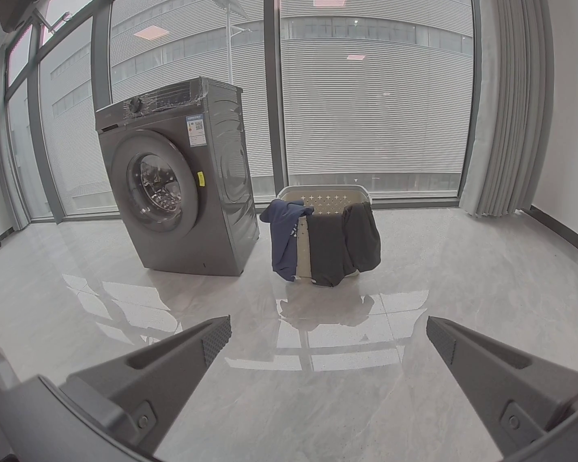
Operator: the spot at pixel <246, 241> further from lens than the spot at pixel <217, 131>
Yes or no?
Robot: Yes
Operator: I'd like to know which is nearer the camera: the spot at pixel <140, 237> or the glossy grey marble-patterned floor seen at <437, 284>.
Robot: The glossy grey marble-patterned floor seen at <437, 284>
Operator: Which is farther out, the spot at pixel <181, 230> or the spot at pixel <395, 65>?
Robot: The spot at pixel <395, 65>
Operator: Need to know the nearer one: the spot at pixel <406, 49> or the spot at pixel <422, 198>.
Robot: The spot at pixel <406, 49>
